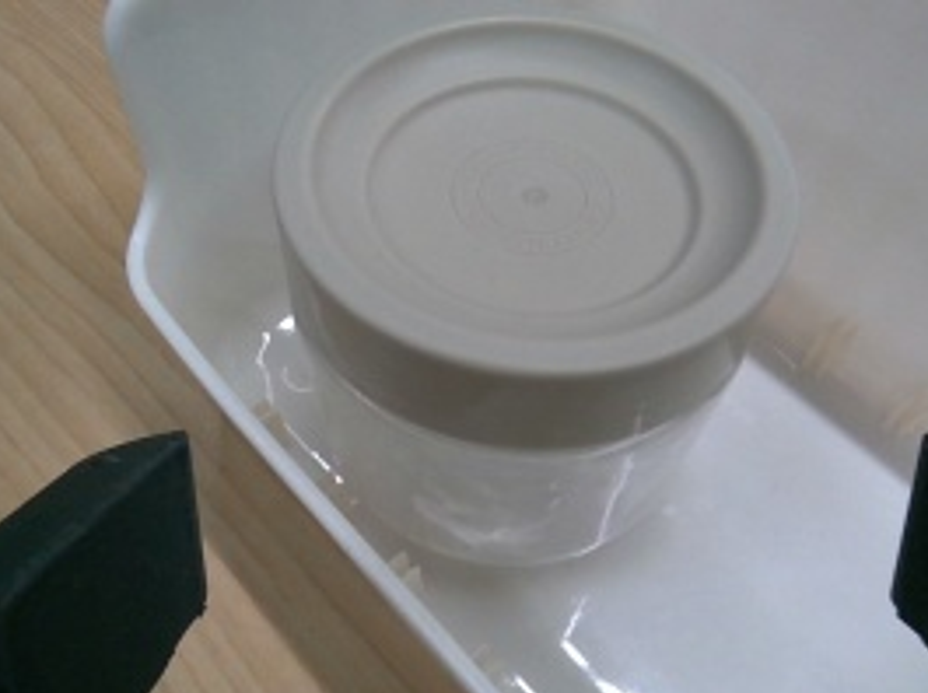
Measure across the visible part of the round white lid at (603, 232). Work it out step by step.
Physical size ≈ 7.2 cm
Edge pixels: (285, 232), (793, 232)
Size in pixels = 793 - 285 = 508 px
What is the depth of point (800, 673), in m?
0.17
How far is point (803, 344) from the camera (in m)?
0.20
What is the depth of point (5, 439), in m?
0.19
